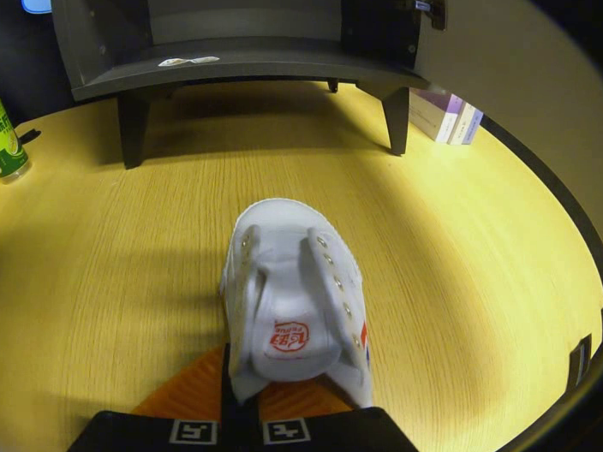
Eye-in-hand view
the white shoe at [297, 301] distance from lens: 11.1cm
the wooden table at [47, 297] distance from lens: 14.6cm
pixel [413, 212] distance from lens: 26.1cm
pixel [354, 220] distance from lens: 24.3cm
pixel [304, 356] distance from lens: 9.8cm
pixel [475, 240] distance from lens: 25.1cm
